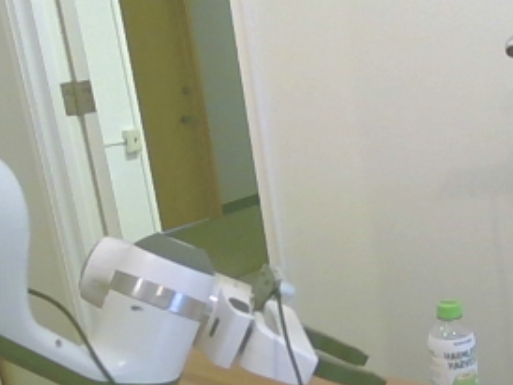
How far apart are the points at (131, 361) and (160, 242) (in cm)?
11.7
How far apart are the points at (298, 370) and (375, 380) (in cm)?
11.4
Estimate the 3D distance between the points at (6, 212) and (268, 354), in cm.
30.8
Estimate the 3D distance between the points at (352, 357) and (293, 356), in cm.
17.6
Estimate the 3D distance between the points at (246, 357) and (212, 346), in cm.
4.2
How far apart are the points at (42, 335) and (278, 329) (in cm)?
27.5
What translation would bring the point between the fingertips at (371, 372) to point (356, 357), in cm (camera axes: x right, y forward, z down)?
-1.6, 3.5, -1.3
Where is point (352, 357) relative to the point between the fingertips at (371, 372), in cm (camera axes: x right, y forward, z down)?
-2.1, 3.5, -1.3
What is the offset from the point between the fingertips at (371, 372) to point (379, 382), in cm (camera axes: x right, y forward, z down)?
0.5, -4.8, 0.3
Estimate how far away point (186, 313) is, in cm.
70.7
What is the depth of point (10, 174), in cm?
56.4
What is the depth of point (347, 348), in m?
0.917
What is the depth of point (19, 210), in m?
0.562
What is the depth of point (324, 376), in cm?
81.5
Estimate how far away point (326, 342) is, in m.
0.912
